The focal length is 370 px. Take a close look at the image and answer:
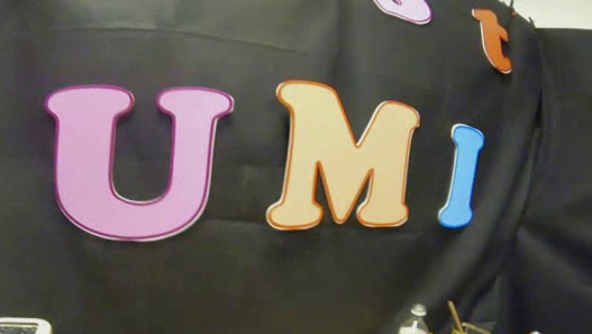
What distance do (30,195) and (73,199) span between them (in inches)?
3.14

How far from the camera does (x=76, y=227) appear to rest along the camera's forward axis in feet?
1.63

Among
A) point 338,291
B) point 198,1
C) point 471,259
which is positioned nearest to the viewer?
point 198,1

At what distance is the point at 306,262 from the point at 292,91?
34.9 centimetres

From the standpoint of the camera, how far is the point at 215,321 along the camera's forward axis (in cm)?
57.0

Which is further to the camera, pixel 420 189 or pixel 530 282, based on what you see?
pixel 530 282

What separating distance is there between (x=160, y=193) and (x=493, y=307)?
1062 millimetres

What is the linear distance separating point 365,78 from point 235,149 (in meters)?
0.31

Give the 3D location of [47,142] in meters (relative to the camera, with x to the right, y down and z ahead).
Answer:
(-0.396, -0.071, 0.488)

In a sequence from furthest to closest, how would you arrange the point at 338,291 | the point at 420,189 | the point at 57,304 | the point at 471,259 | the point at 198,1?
the point at 471,259
the point at 420,189
the point at 338,291
the point at 198,1
the point at 57,304

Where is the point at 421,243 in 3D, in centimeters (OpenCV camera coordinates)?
(29.6, 18.4, 77.9)

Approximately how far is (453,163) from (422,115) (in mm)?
164

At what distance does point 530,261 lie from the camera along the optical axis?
0.92 metres

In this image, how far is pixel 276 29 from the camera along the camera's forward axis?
0.63 m

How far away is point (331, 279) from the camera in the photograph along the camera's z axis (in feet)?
2.19

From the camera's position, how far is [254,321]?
0.60m

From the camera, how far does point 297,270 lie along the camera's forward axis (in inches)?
25.01

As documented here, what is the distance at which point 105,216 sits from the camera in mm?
512

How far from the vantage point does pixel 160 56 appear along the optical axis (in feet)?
1.81

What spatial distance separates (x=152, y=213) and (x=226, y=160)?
15.6 cm

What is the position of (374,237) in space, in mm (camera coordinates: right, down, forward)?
(162, 156, 705)

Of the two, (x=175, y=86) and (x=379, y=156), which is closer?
(x=175, y=86)
